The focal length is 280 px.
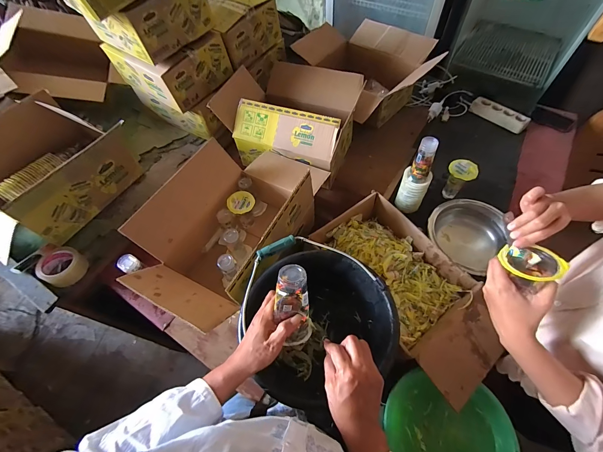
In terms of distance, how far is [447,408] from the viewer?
23.03 inches

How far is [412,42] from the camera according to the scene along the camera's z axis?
1.048m

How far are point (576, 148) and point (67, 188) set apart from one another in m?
1.767

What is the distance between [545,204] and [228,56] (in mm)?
938

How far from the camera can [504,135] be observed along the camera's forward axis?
0.982m

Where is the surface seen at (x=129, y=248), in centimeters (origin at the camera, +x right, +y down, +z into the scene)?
(-52.4, 6.9, 85.8)

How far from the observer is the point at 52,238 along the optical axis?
781 millimetres

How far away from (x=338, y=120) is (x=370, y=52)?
52.4cm

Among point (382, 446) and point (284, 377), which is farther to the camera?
point (284, 377)

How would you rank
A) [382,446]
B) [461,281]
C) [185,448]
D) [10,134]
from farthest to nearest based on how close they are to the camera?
[10,134] → [461,281] → [382,446] → [185,448]

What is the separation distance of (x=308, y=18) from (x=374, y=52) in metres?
0.960

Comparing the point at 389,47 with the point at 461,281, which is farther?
the point at 389,47

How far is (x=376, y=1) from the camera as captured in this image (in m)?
1.219

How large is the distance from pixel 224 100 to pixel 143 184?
388 mm

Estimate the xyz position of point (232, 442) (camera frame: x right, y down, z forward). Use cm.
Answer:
(-6.2, 19.7, 25.6)

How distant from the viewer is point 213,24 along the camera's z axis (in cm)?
84.6

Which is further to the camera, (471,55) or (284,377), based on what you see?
(471,55)

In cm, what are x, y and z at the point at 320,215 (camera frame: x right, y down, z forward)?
(6.2, -3.3, 90.5)

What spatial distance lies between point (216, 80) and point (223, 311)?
2.460ft

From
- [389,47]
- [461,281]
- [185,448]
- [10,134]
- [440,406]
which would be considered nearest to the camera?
[185,448]

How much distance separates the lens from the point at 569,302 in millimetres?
466

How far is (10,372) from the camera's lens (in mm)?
1173

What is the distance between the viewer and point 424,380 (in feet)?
1.983
